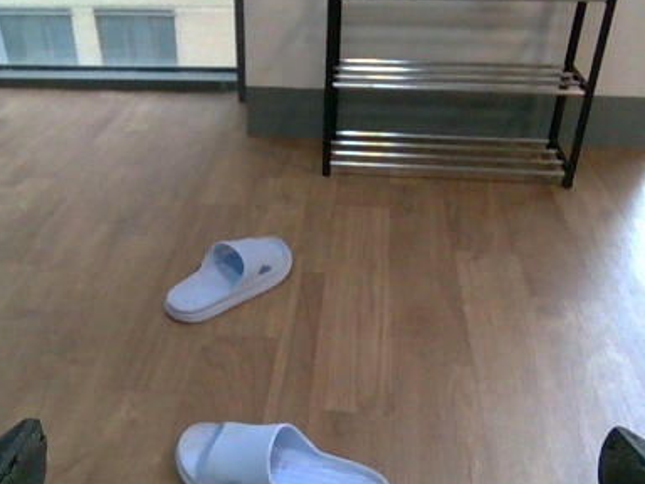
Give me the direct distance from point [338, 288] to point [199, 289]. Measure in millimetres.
Approximately 222 mm.
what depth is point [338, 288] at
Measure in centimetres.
Around 107.8 cm.
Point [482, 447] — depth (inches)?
About 30.8 in.
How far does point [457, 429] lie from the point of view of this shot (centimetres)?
Depth: 80.5 cm.
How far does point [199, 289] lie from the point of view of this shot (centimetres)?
That's 102.3 cm.
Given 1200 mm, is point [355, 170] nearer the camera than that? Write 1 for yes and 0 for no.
0
